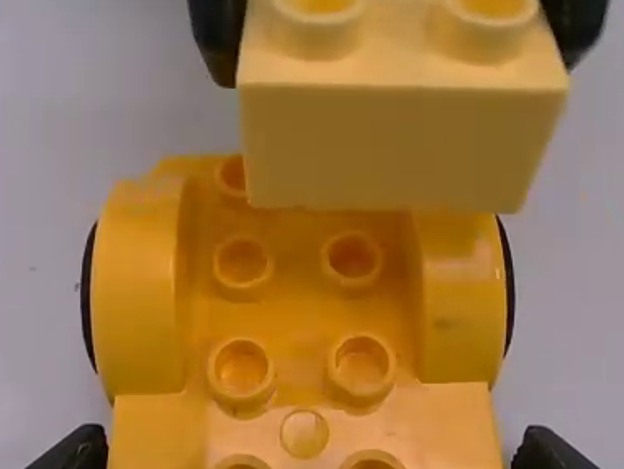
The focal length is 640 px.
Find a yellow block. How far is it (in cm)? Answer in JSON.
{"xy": [402, 77], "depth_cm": 6.2}
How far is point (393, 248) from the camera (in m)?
0.10
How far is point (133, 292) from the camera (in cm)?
8.5
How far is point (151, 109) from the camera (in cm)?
14.0
